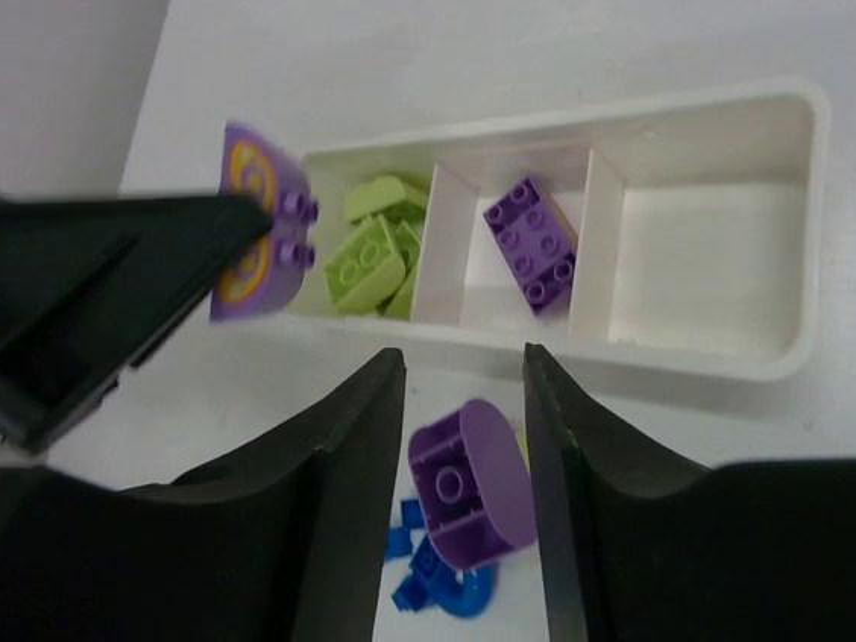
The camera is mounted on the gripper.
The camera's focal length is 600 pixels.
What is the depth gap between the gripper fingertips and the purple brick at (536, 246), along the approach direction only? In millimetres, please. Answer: Approximately 109 millimetres.
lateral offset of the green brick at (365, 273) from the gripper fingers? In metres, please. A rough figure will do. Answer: 0.06 metres to the left.
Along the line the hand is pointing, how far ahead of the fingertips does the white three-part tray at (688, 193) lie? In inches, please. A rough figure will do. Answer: Approximately 5 inches.
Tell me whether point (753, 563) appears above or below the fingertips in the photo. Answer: Below.
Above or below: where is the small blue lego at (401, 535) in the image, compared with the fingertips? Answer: Below.
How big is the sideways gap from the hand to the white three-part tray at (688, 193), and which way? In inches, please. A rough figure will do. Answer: 4 inches to the right.
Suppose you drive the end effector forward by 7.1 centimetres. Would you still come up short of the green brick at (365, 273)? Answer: Yes.
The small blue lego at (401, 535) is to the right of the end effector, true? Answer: No.
